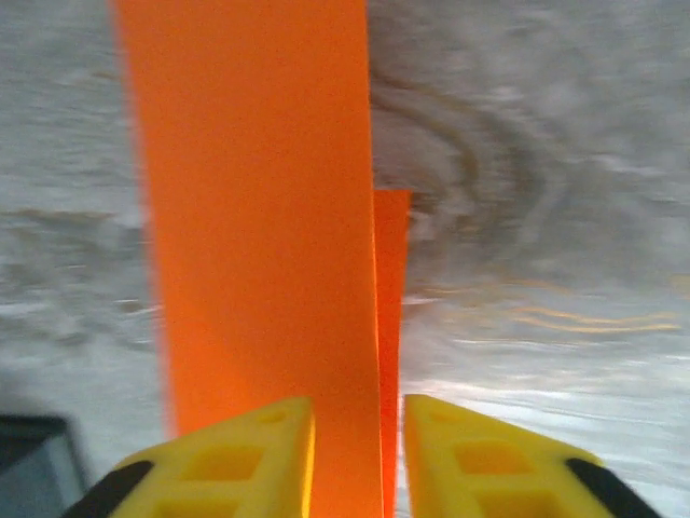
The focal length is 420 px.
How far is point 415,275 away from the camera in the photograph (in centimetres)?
13.1

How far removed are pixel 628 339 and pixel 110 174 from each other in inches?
7.01

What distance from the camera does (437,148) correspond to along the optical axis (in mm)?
121

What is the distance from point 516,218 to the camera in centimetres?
11.9

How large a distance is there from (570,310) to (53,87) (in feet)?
0.621

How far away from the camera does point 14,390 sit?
0.644 feet

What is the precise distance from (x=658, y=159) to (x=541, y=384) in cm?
7.0

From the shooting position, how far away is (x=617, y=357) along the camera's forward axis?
0.121 m

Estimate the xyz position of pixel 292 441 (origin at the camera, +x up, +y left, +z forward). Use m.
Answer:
(-0.031, 0.010, 0.071)

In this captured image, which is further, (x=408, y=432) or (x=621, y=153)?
(x=621, y=153)

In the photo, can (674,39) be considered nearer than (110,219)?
Yes

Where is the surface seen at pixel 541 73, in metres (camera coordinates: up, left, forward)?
(0.048, -0.050, 0.109)

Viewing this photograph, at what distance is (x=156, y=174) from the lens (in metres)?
0.147

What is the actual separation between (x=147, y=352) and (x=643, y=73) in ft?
0.611

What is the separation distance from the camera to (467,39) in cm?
11.2

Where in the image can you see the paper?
(260,216)

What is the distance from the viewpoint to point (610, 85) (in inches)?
4.16

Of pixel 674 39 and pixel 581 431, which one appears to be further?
pixel 581 431
